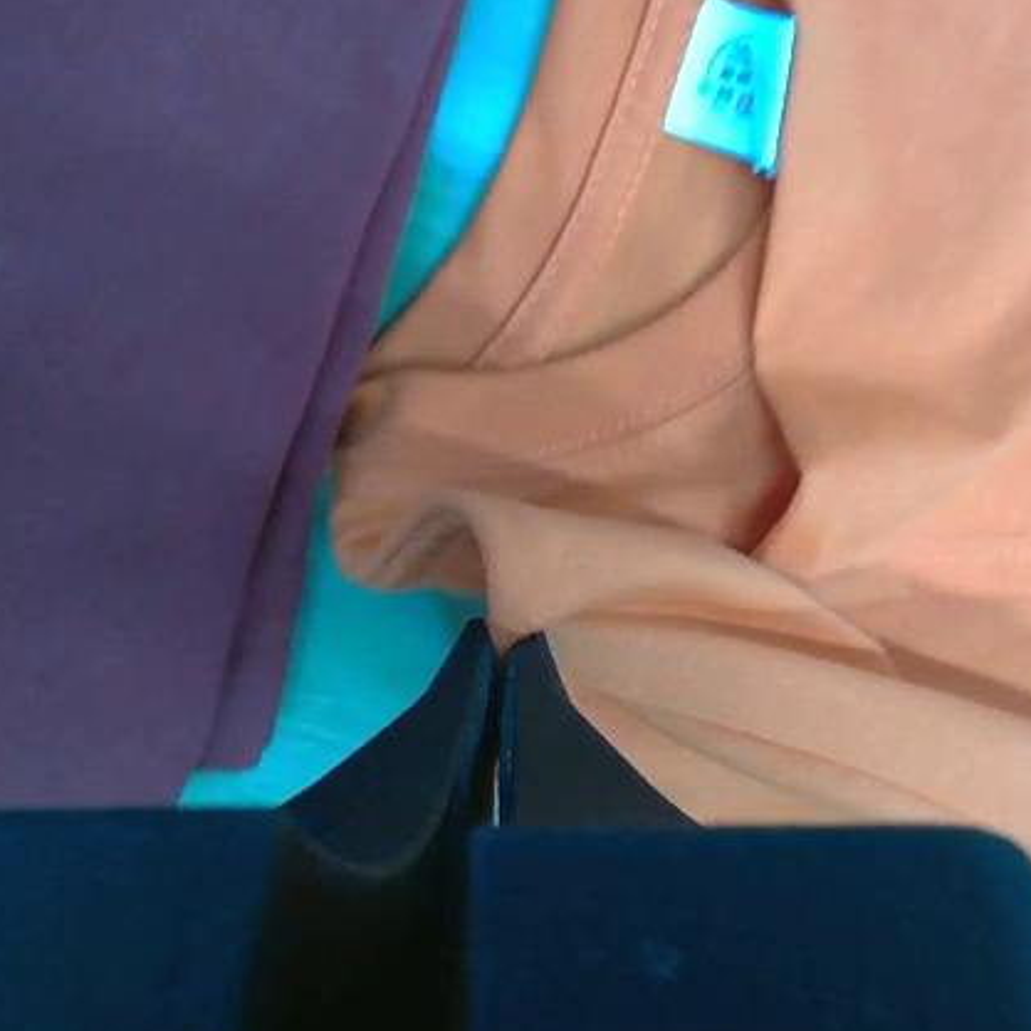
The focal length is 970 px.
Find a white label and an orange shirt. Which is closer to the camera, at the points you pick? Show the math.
White label: at (728, 100), depth ≈ 18.9 cm
Orange shirt: at (893, 470), depth ≈ 21.0 cm
Comparison: 18.9 < 21.0
Closer: white label
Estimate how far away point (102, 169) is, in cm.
14.0
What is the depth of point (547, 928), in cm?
3.1
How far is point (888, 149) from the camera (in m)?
0.198
